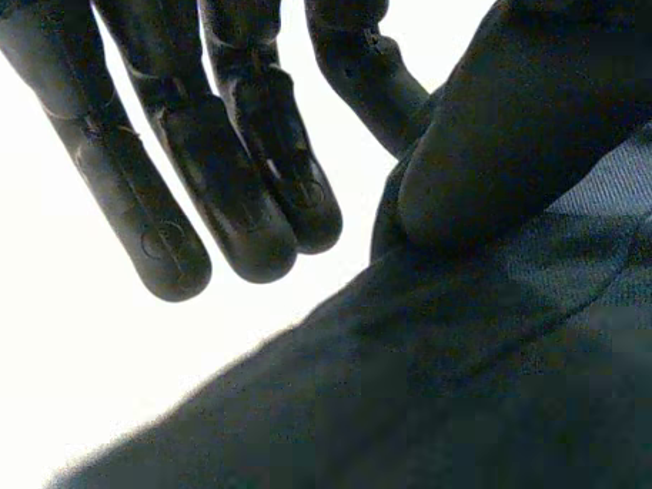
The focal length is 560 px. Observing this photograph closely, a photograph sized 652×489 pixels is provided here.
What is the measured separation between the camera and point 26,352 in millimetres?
574

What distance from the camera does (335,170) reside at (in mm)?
759

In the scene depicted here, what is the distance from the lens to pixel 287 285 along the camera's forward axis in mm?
693

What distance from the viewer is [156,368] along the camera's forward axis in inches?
24.14

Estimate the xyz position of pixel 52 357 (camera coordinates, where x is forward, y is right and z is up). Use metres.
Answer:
(0.581, -0.291, -0.120)

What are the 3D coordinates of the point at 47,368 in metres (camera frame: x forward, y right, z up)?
(0.577, -0.294, -0.131)

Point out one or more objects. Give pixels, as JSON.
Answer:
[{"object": "cloth", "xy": [502, 484]}]

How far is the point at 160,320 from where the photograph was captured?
2.065 feet

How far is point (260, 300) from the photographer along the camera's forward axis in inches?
26.58

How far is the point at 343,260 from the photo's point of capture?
2.389ft

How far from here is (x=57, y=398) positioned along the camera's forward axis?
0.57m

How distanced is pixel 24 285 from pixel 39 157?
14.9 centimetres
